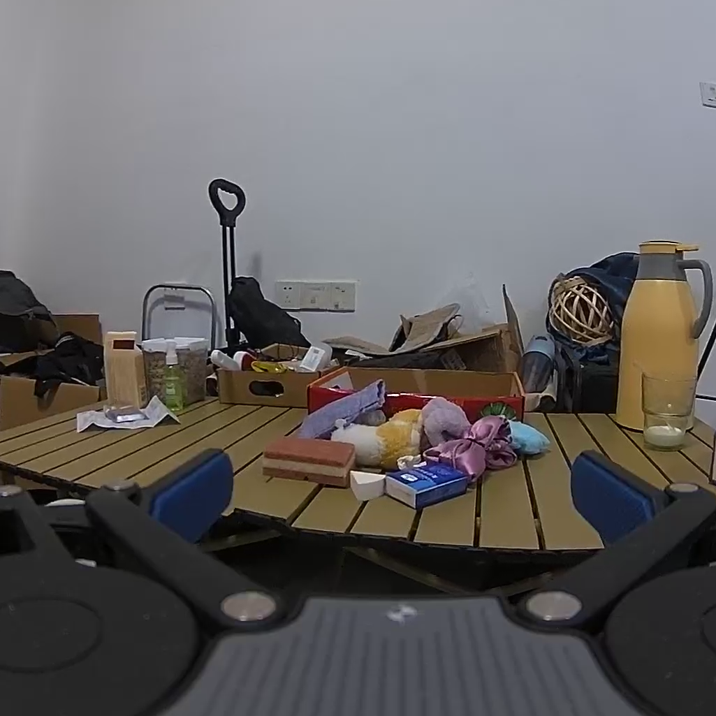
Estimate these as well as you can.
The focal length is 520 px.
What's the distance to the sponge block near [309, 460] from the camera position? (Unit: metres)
The depth is 0.581 metres.
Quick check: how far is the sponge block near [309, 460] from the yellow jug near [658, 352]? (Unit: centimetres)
About 55.7 centimetres apart.
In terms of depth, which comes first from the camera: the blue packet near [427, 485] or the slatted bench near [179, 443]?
The blue packet, it seems.
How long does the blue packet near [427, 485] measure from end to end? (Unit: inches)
I'd say 3.3 inches.
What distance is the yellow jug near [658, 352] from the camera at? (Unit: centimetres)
76.0 centimetres from the camera.
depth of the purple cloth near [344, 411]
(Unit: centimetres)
Roughly 70.6 centimetres.
